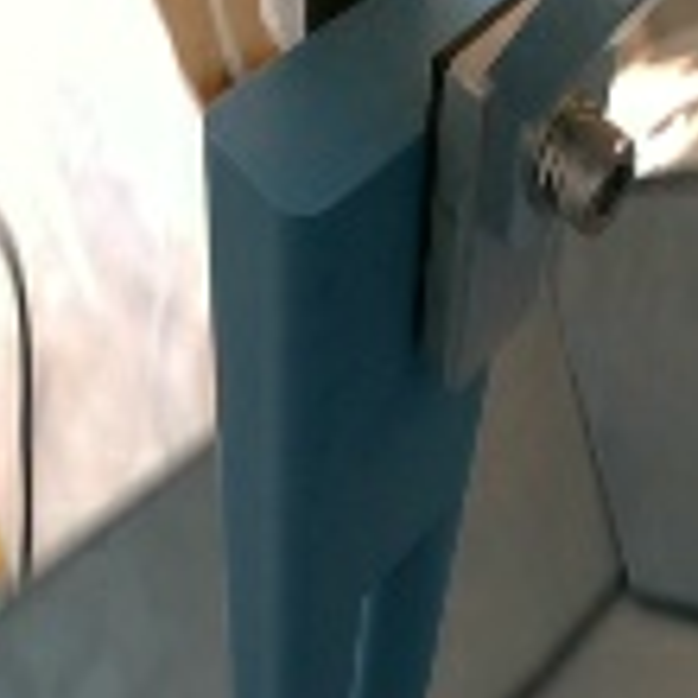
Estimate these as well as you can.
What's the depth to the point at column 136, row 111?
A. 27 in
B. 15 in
A

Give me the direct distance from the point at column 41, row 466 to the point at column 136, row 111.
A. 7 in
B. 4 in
A

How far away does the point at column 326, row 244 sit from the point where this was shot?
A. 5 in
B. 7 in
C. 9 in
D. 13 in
A

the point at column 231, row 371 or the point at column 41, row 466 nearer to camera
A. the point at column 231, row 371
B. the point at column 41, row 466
A

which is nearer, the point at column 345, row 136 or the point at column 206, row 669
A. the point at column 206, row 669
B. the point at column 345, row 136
B

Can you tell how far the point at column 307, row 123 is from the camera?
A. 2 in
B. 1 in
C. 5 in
C

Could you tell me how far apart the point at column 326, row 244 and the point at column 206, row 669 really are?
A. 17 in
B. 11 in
A

